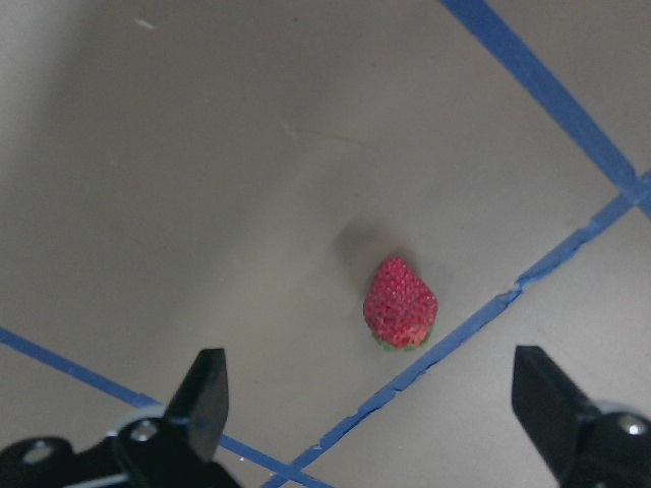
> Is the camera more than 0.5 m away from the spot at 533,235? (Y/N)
N
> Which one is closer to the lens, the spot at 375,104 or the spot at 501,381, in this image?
the spot at 375,104
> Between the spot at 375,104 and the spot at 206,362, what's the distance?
0.108 m
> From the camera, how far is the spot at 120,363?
0.237 m
